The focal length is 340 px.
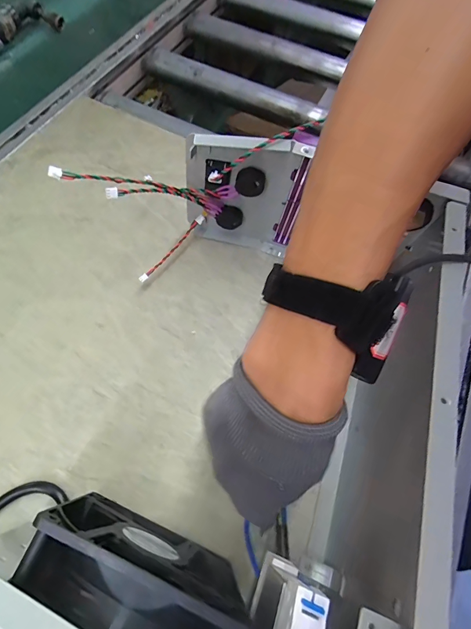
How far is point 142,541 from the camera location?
22.8cm

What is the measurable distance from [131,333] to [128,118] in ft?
1.113

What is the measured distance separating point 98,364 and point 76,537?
18.5cm

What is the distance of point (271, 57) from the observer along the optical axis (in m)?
0.663

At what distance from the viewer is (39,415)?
1.044 ft

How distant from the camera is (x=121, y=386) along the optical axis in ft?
1.101

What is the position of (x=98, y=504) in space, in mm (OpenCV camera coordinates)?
(-104, 142, 259)

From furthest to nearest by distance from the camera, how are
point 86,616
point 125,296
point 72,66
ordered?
point 72,66, point 125,296, point 86,616

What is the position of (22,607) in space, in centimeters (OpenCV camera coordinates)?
(-9.5, 12.9, 15.3)

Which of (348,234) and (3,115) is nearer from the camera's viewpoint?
(348,234)

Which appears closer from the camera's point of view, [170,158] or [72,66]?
[170,158]

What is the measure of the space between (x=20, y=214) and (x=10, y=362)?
0.189 metres

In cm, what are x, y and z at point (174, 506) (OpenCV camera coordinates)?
(-5.5, 16.6, 30.8)

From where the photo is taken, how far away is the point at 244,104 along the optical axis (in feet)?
1.893

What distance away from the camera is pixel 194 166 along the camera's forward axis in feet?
1.046

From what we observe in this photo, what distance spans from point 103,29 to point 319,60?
415 mm

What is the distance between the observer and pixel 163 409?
1.091 ft

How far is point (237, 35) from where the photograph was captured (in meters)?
0.659

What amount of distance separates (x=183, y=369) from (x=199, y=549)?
0.146 metres

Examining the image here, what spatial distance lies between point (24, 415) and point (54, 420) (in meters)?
0.031

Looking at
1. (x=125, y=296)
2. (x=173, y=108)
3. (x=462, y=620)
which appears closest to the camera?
(x=125, y=296)

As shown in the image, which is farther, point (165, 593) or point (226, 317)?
point (226, 317)

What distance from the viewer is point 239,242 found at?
0.411m
